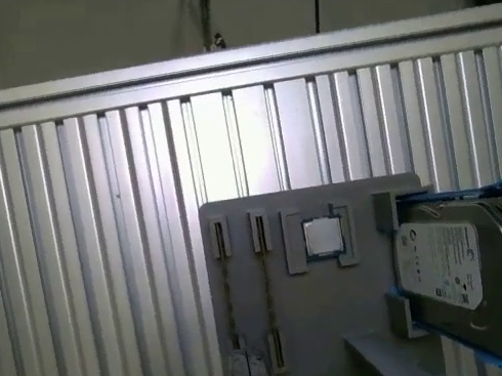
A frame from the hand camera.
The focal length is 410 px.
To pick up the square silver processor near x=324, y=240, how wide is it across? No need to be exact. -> 3 cm
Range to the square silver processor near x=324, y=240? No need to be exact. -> 36 cm
